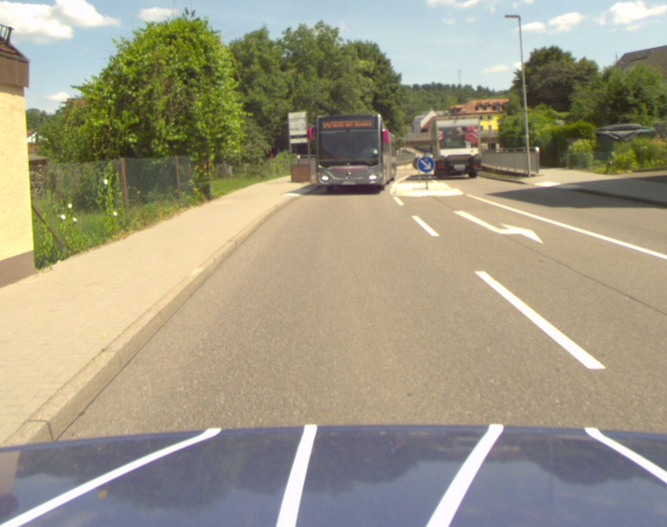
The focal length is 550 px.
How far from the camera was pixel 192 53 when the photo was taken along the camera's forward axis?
1569 centimetres

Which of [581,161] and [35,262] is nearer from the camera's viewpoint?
[35,262]

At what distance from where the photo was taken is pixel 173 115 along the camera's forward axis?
15.1m

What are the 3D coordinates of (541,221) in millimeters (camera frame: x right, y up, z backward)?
(4589, 990, -12452)

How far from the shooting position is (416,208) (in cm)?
1601

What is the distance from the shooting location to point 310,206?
17174 mm

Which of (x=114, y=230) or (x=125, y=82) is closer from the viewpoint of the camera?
(x=114, y=230)

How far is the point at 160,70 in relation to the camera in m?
15.3

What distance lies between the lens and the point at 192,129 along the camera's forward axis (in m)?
15.6

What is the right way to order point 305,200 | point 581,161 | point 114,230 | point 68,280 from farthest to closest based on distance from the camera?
point 581,161 > point 305,200 > point 114,230 > point 68,280

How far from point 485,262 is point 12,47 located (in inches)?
284

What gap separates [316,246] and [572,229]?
5.25 meters

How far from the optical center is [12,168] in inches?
242

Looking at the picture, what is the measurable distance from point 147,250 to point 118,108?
862cm

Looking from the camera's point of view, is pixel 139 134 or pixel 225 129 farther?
pixel 225 129

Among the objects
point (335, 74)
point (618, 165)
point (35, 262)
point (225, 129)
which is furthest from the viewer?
point (335, 74)

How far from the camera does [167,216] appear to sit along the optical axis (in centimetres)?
1288

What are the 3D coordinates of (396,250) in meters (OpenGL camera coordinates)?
(1.02, 0.27, -9.44)

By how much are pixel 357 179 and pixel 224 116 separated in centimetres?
650

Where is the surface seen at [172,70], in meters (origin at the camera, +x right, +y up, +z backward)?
(-4.84, 5.67, -15.29)

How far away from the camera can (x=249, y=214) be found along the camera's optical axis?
1385 cm

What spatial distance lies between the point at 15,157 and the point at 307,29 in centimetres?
5054

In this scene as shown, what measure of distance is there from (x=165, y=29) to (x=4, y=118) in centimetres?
1110
